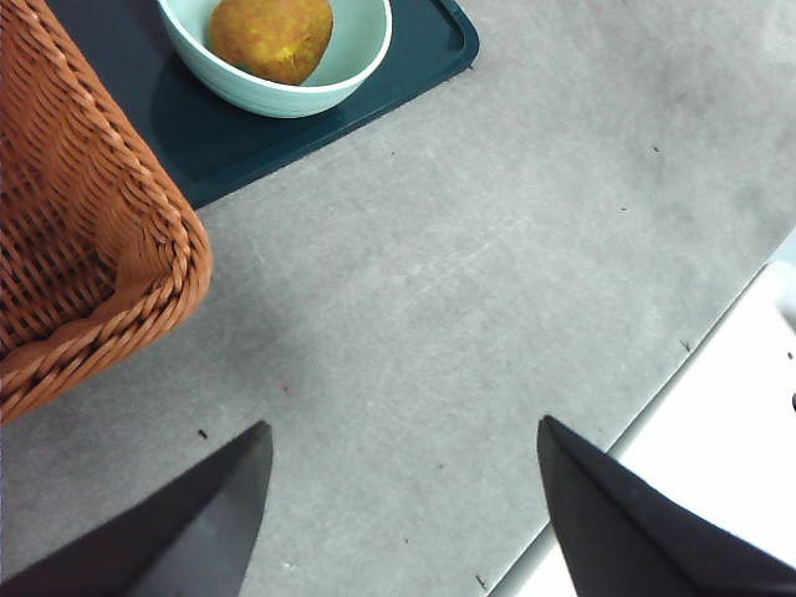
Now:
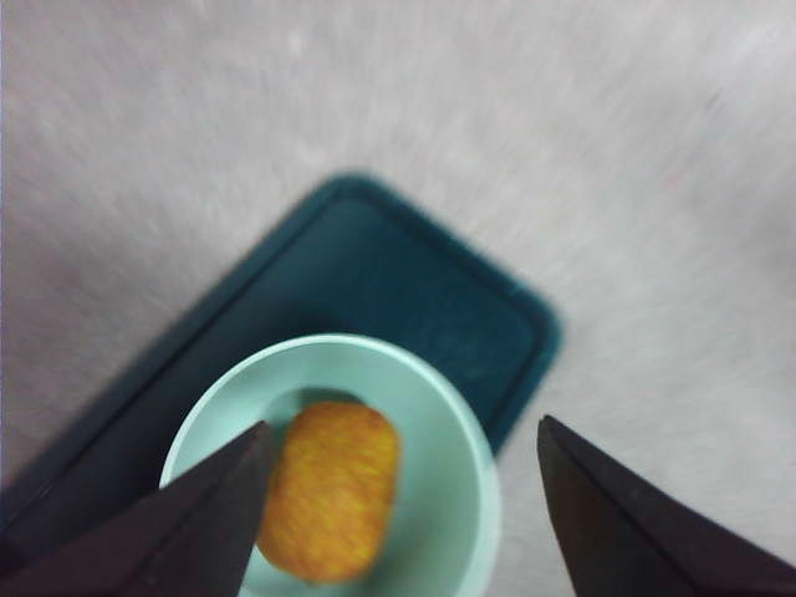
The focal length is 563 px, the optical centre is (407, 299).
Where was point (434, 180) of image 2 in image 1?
out of view
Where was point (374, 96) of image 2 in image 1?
out of view
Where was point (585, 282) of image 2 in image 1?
[509, 37]
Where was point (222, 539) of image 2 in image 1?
on the gripper
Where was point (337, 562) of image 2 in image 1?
[267, 45]
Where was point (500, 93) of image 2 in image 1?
out of view
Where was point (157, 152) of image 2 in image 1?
out of view
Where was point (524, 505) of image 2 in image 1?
[412, 140]
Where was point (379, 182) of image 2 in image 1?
out of view
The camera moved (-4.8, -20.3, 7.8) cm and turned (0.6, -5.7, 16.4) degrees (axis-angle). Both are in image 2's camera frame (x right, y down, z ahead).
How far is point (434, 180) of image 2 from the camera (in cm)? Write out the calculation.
Same point in image 1: out of view, so can't triangulate
Estimated depth ~ 35.3 cm
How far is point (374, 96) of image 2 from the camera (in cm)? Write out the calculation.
Same point in image 1: out of view, so can't triangulate
Estimated depth ~ 37.2 cm
